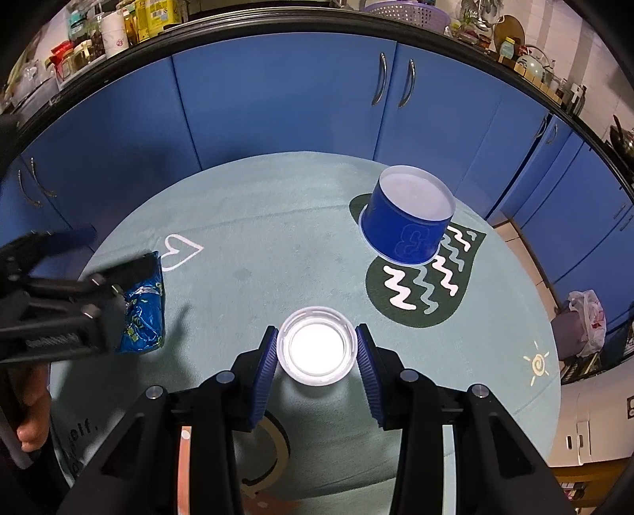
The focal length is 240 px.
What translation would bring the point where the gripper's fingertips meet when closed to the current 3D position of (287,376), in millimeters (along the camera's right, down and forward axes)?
(-21, 37, 23)

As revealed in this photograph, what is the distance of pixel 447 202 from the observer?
177mm

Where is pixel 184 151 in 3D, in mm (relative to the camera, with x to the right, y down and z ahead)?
(-238, -211, 353)

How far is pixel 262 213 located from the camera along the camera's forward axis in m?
0.229

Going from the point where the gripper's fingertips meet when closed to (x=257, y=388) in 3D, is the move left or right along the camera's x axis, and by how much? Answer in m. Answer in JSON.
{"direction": "left", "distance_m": 0.022}

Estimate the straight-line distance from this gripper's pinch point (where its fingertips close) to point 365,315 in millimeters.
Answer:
62

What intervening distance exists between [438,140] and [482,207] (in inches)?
21.94

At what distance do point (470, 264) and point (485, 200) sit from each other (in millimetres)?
873

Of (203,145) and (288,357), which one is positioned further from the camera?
(203,145)

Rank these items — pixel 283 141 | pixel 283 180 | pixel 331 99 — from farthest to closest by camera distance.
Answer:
pixel 283 141 → pixel 331 99 → pixel 283 180

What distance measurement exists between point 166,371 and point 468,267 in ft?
0.924

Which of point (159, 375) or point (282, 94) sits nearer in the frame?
point (159, 375)

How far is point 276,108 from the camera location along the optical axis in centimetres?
34.8

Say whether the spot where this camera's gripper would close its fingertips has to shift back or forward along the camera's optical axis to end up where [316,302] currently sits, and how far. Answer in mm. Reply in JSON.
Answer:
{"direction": "forward", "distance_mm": 54}

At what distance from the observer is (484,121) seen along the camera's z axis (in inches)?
17.78

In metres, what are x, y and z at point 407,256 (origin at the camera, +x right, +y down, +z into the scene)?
(0.077, -0.011, 0.197)

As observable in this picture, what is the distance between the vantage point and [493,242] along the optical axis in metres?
0.229

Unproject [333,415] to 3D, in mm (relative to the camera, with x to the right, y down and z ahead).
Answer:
(11, 98, 140)

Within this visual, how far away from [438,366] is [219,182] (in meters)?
0.287

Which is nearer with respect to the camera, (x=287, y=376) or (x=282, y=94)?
(x=287, y=376)

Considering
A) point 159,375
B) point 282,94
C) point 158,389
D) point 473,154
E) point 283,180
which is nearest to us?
point 158,389

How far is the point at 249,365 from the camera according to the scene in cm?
8.8

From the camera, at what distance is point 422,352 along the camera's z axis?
164 millimetres

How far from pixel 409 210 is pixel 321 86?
1.054 feet

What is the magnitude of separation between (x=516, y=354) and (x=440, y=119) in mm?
525

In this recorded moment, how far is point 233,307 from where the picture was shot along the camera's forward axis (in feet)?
0.581

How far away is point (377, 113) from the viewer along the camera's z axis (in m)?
0.407
